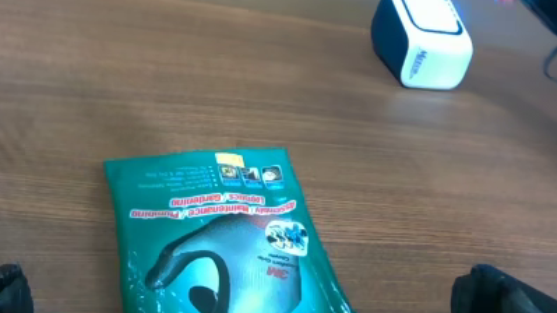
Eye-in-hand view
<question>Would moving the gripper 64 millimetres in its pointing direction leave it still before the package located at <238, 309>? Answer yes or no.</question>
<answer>yes</answer>
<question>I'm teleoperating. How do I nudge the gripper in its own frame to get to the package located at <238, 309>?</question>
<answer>6 millimetres to the left, 125 millimetres down, 107 millimetres forward</answer>
